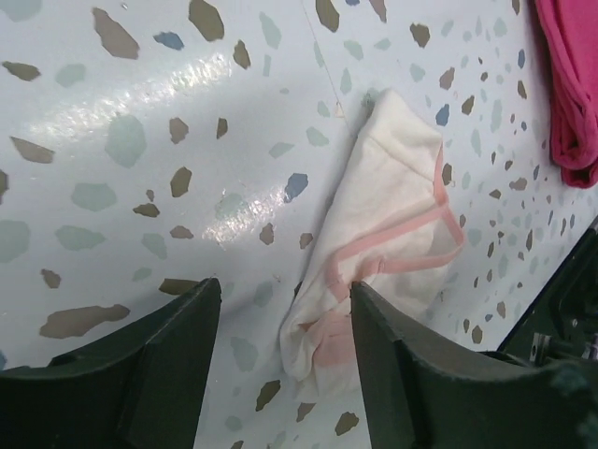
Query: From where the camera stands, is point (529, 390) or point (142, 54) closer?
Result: point (529, 390)
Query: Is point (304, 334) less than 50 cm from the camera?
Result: yes
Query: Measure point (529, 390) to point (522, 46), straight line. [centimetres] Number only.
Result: 36.3
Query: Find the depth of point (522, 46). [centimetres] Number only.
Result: 31.2
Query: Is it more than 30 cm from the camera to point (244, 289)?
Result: no
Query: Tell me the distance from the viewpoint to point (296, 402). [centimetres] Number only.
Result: 21.1
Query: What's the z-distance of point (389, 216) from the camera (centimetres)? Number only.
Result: 22.5
